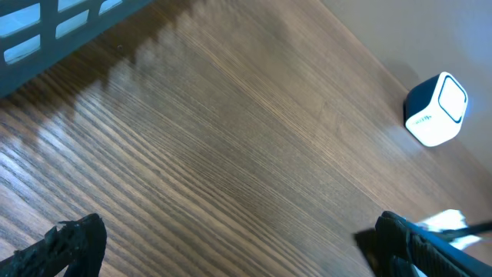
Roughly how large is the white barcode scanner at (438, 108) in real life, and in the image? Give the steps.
Actual size ≈ 13.8 cm
Edges: (410, 132), (463, 88)
Size in pixels = sqrt((463 - 410)^2 + (132 - 88)^2) = 69 px
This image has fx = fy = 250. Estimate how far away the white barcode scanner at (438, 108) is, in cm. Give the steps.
Distance from the camera = focal length * actual size / size in pixels = 250 * 13.8 / 69 = 50.0 cm
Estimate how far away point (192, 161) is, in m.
0.217
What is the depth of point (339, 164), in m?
0.329
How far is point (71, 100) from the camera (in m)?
0.184
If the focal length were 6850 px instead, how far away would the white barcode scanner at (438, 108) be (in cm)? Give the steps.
Distance from the camera = focal length * actual size / size in pixels = 6850 * 13.8 / 69 = 1370.0 cm
